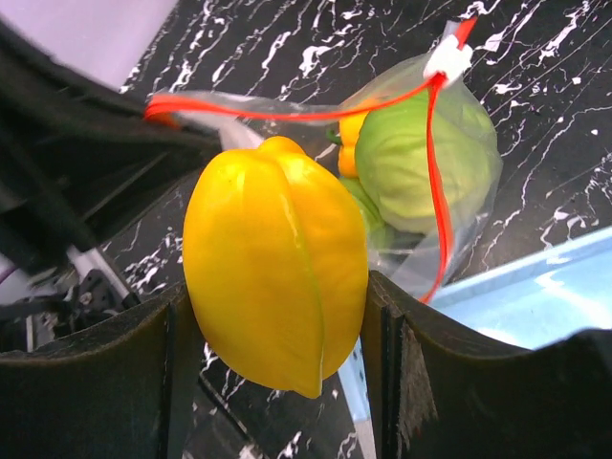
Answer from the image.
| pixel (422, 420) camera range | 7 cm. |
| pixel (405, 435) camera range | 8 cm. |
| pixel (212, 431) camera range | 39 cm. |
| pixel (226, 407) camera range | 39 cm. |
